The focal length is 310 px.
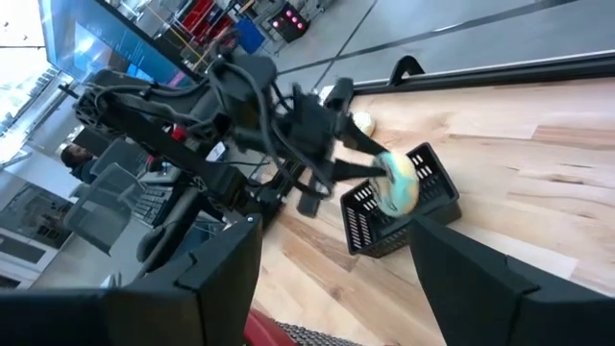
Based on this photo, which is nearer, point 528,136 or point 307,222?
point 528,136

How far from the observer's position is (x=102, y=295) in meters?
0.036

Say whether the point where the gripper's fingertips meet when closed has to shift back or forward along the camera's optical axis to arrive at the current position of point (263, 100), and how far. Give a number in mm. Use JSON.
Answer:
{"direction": "forward", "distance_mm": 221}

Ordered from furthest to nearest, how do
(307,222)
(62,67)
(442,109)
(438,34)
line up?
1. (438,34)
2. (62,67)
3. (307,222)
4. (442,109)

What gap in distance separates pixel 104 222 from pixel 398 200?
73.49 inches

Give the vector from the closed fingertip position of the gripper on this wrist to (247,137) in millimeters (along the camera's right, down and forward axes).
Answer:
(-86, -65, 288)

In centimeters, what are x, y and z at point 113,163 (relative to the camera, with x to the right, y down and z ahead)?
(-108.3, -6.0, 175.1)

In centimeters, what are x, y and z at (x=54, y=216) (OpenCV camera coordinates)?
(-367.4, 61.3, 452.7)

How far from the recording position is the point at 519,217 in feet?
1.140

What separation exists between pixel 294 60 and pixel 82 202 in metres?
3.495

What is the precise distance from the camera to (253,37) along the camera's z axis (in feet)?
18.534

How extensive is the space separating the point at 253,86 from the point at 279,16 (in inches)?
205.50

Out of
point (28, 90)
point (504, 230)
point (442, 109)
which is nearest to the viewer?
point (504, 230)

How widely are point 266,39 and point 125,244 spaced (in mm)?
5361

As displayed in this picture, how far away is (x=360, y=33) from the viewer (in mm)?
3386

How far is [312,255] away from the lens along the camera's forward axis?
21.57 inches

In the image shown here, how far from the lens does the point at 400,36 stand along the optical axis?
8.926ft

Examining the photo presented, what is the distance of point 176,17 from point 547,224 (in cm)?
568.1

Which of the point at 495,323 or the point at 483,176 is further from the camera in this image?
the point at 483,176

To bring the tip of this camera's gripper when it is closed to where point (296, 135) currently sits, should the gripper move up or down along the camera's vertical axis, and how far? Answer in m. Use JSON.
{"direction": "up", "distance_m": 0.062}

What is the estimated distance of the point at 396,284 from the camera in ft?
1.328

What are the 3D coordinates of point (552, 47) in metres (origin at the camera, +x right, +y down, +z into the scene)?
(1.224, -0.634, 1.552)

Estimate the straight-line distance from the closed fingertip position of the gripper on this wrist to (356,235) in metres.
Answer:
0.348

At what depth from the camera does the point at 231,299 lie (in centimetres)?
7.6

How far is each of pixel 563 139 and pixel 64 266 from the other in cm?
565.2

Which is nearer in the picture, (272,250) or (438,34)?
(272,250)

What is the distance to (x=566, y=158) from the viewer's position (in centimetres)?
34.8
